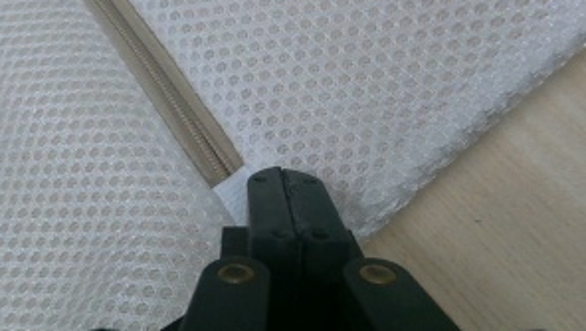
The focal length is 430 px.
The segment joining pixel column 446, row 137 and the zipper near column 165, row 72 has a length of 0.08 meters.
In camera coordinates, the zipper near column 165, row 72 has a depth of 0.12 meters.
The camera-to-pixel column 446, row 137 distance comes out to 0.11 meters.
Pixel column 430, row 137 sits 0.11 meters from the camera.
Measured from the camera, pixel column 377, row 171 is 0.10 meters away.
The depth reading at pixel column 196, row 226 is 0.10 meters.
